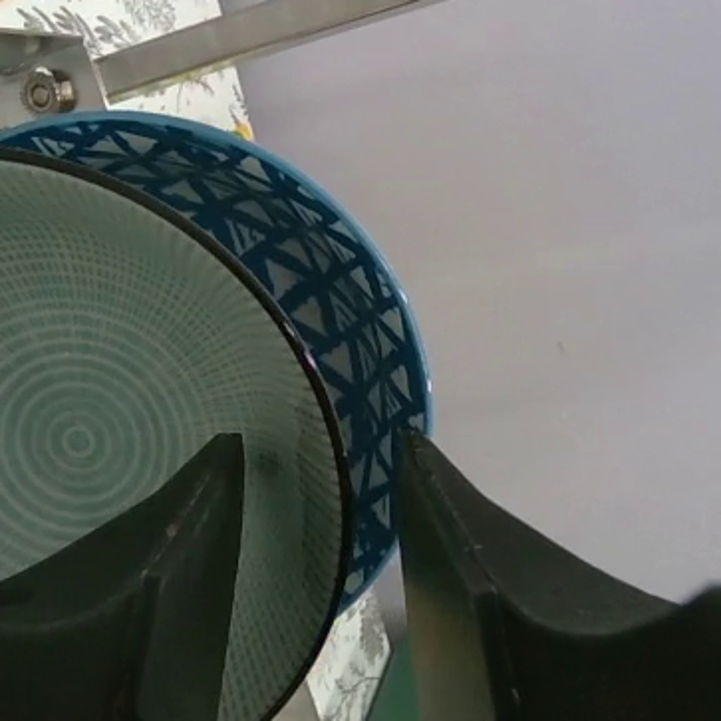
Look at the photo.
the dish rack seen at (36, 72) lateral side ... left
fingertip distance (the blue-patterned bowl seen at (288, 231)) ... 42 millimetres
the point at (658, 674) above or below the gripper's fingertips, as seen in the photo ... below
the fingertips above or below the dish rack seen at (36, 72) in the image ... below
